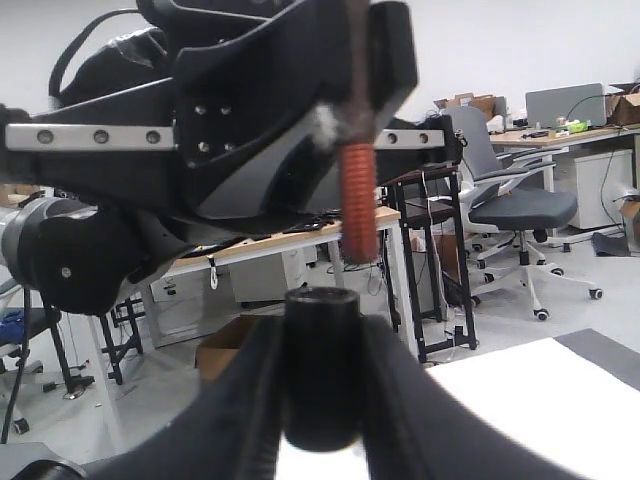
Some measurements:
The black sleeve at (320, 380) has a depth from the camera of 4.1 inches.
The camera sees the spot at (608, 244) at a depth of 122.7 inches.
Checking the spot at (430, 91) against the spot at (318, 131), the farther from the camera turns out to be the spot at (430, 91).
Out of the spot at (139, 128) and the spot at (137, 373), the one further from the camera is the spot at (137, 373).
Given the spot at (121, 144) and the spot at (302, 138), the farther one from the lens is the spot at (121, 144).
